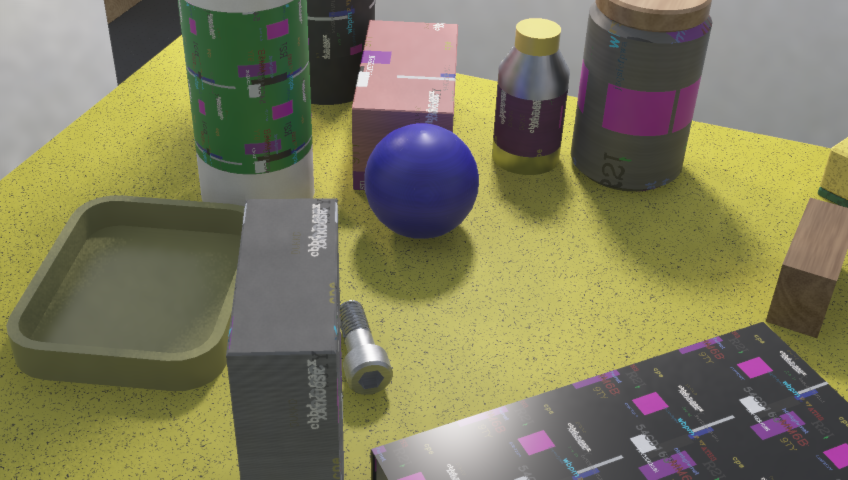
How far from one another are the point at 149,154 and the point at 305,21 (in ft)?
0.605

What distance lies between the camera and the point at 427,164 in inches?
25.18

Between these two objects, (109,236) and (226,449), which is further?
(109,236)

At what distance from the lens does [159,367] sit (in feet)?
1.846

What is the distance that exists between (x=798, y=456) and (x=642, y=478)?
80 mm

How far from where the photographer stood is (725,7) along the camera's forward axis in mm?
1112

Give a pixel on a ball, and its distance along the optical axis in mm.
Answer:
(421, 181), 638 mm

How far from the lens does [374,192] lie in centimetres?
65.4

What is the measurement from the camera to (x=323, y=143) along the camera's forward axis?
77.6 centimetres

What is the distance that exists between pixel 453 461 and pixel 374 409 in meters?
0.073

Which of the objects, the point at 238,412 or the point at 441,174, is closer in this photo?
the point at 238,412

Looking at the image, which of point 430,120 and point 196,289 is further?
point 430,120

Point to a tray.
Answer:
[132,295]

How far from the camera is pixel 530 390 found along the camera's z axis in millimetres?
581

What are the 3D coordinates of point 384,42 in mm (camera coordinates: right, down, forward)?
(-28, -142, 765)

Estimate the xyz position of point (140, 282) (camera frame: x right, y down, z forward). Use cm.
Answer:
(-17.0, 2.6, 64.0)

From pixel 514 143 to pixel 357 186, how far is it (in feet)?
0.370

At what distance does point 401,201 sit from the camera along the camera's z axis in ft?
2.111

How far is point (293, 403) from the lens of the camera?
0.379 meters
